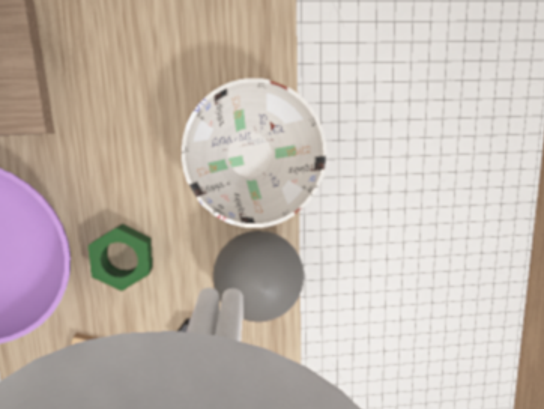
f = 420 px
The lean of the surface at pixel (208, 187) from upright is 27 deg.
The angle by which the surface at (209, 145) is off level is 56 deg.
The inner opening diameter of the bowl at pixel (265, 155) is 83 mm.
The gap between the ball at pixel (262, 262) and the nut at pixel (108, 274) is 44 mm.
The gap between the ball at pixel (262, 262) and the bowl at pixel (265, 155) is 8 mm.
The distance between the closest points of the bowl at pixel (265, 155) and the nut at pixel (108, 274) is 54 mm.
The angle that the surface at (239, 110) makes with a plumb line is 34 deg.
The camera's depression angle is 80 deg.
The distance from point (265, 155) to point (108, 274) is 135 mm.
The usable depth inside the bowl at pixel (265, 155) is 45 mm.
